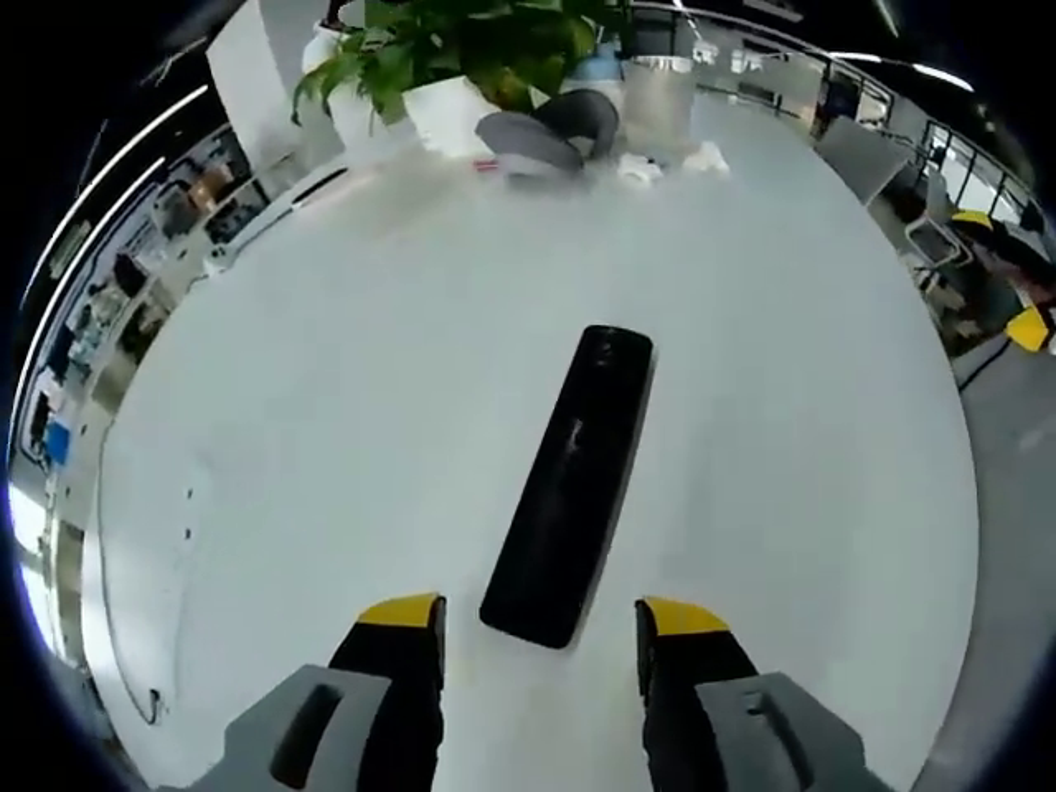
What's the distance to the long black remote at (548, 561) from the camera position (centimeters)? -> 13.4 cm.
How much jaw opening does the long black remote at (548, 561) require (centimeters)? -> 4.0 cm.
